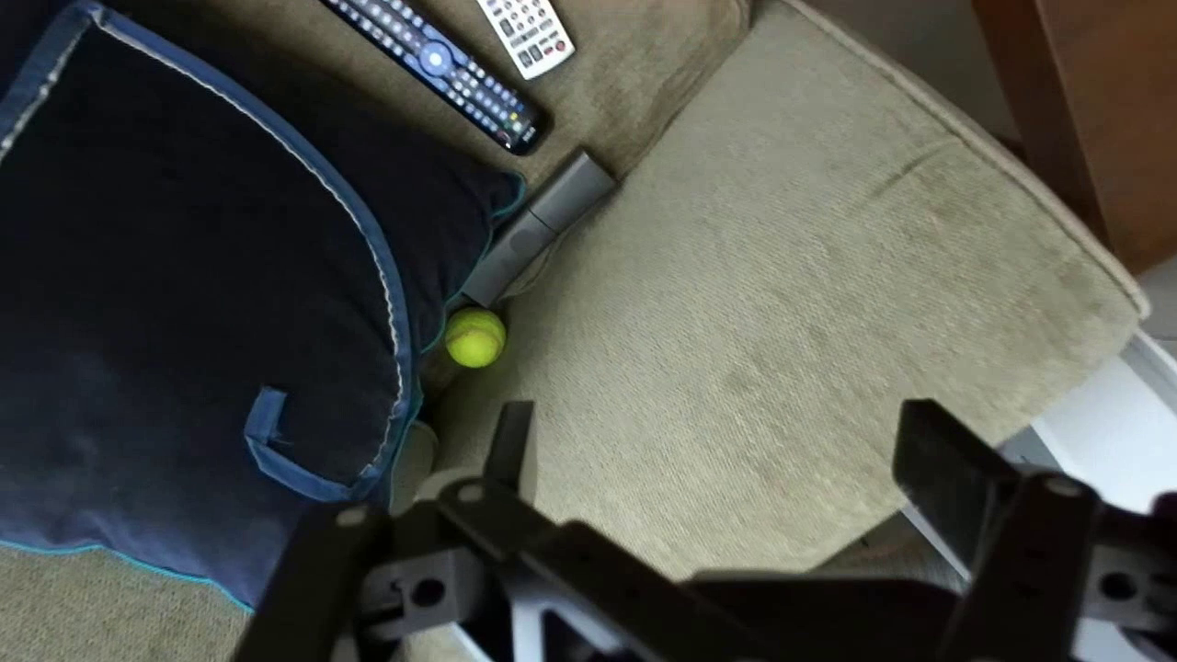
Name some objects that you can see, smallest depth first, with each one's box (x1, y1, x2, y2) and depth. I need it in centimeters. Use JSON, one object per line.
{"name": "dark blue pillow", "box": [0, 3, 521, 605], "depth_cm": 42.8}
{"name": "brown wooden furniture", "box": [974, 0, 1177, 273], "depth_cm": 48.5}
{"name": "black remote control", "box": [322, 0, 551, 155], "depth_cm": 58.9}
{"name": "yellow tennis ball", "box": [445, 308, 506, 368], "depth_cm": 69.6}

